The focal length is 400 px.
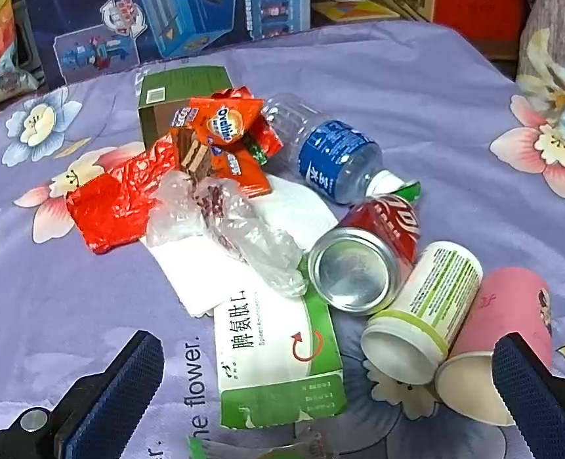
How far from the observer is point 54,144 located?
486 millimetres

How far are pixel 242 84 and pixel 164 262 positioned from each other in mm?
320

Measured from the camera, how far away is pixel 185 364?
25.8cm

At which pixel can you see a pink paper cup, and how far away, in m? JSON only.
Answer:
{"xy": [512, 305], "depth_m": 0.207}

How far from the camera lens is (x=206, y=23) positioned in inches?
20.21

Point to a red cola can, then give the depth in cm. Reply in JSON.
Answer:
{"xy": [370, 253], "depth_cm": 22.1}

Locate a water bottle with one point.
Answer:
[331, 154]

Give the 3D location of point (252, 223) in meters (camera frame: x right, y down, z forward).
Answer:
(-0.019, -0.004, 0.260)

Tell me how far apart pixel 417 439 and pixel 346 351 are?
0.250 feet

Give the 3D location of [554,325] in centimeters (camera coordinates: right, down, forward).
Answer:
(20.5, 7.5, 24.9)

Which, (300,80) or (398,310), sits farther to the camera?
(300,80)

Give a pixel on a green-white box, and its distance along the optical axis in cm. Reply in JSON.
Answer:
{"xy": [278, 351], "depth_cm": 22.8}

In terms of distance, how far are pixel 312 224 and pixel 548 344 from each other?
18.7cm

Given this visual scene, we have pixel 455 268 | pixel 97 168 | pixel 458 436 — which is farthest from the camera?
pixel 97 168

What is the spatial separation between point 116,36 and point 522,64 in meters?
0.660

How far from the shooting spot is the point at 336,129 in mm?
335

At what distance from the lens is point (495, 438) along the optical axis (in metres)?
0.201

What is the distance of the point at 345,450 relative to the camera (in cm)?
21.1

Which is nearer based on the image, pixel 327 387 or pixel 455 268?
pixel 327 387

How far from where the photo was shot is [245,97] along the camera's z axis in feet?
1.151

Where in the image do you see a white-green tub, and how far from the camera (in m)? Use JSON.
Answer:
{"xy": [429, 312], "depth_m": 0.221}

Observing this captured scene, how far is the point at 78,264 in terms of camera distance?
0.328 metres
